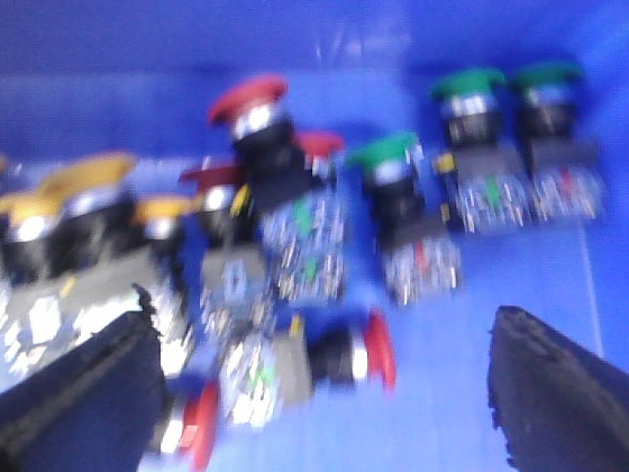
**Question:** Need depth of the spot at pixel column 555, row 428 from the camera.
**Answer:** 8.4 cm

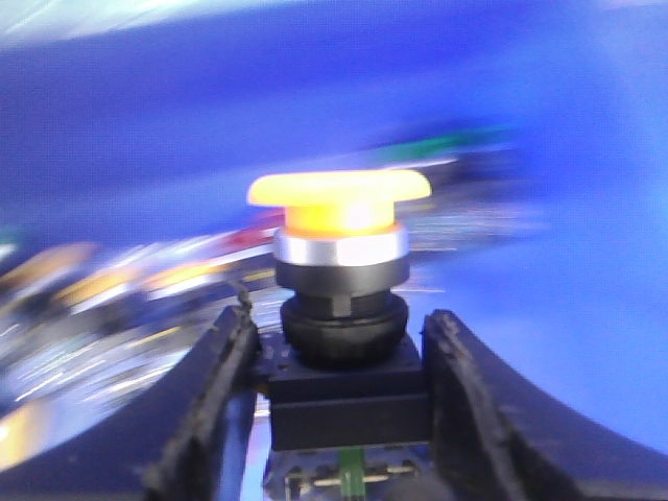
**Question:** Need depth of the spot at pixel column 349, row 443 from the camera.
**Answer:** 9.5 cm

